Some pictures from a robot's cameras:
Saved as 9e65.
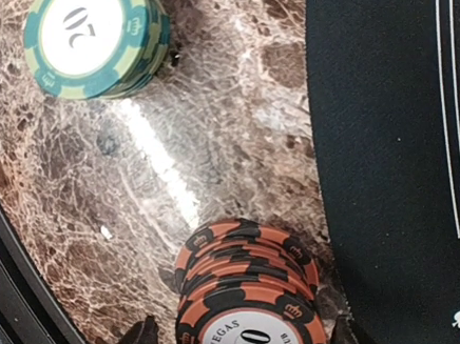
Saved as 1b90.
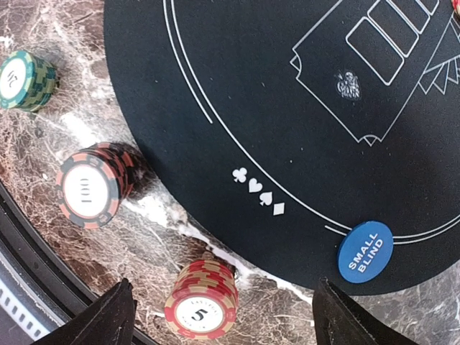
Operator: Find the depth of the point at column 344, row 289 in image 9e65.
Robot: 0.117 m
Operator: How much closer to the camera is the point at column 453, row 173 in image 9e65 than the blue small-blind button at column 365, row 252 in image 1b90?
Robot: 0.045 m
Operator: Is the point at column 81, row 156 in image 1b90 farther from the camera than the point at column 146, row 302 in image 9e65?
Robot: no
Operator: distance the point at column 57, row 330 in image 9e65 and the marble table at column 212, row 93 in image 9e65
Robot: 0.124 m
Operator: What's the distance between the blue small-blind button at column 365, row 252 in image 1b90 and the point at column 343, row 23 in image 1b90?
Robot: 0.162 m
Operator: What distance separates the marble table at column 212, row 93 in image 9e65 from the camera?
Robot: 0.114 m
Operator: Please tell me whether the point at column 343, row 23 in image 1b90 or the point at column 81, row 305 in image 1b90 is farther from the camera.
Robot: the point at column 81, row 305 in image 1b90
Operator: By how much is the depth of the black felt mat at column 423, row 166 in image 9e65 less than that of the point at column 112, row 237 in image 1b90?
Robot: 0.046 m
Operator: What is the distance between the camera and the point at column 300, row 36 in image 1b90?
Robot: 0.138 m
